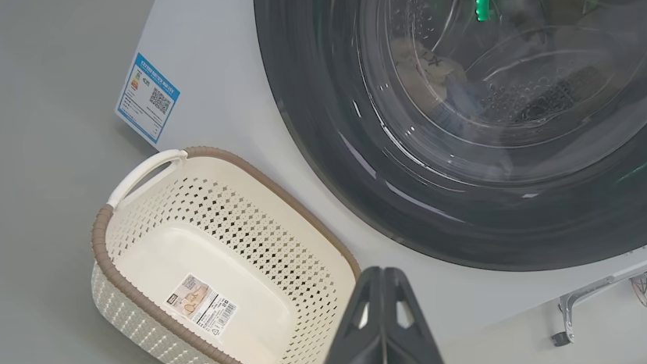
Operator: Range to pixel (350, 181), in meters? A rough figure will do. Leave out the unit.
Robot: 0.44
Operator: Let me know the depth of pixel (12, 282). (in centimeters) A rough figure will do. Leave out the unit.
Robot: 44
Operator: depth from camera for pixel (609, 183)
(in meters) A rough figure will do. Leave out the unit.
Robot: 0.35
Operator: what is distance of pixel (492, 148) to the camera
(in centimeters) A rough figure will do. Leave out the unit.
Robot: 43
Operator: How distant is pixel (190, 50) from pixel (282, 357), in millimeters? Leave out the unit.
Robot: 411
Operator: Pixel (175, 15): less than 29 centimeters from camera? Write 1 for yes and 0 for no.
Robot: 0
